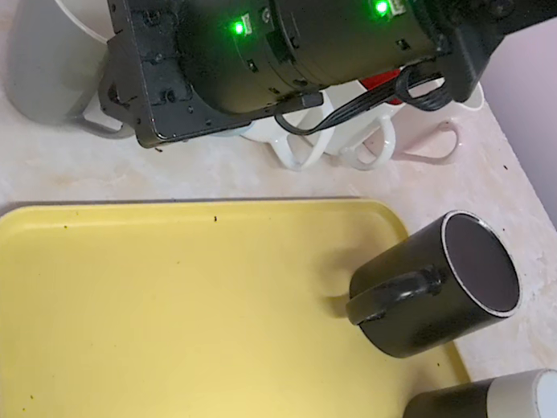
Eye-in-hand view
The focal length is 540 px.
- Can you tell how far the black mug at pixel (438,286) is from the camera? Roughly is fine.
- roughly 15 in
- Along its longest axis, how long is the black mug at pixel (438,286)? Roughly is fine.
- roughly 5 in
